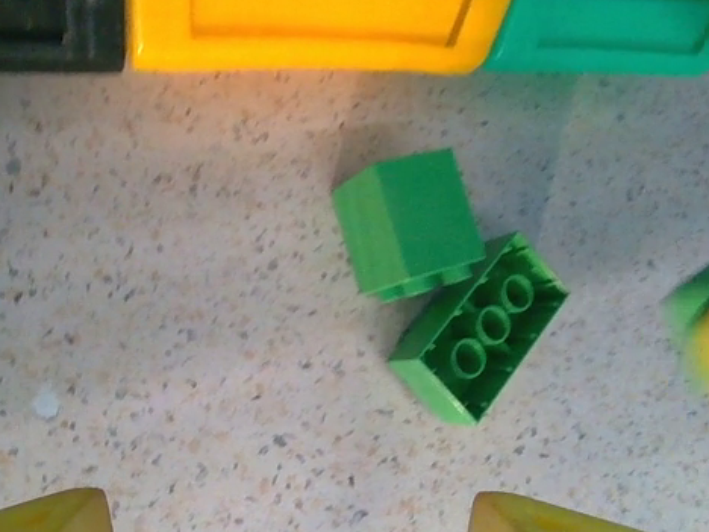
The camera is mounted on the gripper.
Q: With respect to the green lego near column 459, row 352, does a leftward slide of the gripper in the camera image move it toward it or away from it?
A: away from it
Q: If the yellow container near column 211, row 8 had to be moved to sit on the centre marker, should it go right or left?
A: right
